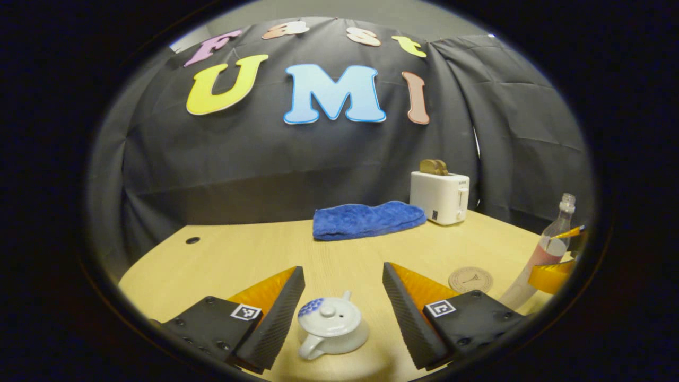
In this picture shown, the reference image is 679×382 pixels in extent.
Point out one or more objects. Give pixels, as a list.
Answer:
- lidded teapot (331, 328)

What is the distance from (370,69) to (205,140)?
73.9 cm

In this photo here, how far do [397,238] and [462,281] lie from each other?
0.24 m

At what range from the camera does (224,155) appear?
19.21 inches

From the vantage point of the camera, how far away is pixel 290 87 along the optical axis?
1.610 ft

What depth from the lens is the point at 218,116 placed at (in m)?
0.44

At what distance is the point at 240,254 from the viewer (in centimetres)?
36.7

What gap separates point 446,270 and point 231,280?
0.44 m

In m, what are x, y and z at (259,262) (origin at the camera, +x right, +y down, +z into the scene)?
(-0.184, 0.175, 0.340)

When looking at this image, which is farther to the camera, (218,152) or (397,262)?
(218,152)

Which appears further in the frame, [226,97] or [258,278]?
[226,97]

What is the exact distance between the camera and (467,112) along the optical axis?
0.57 metres

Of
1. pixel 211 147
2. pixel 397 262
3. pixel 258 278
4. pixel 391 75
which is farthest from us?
pixel 391 75

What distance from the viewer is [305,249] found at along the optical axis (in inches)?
16.20

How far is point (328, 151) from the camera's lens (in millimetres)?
574

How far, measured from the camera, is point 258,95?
18.52 inches

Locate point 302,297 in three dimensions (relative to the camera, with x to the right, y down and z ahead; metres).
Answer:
(-0.060, 0.192, 0.236)

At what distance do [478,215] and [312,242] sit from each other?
64.2 cm
